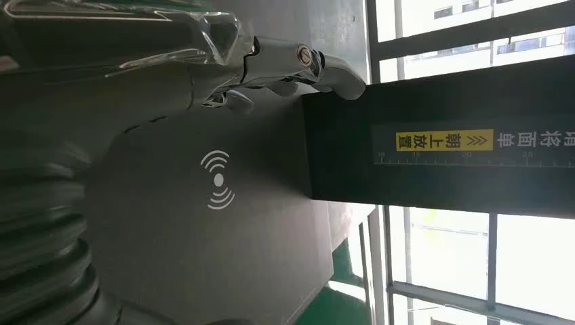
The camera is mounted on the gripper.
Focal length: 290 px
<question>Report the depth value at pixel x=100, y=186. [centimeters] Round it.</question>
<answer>18 centimeters</answer>
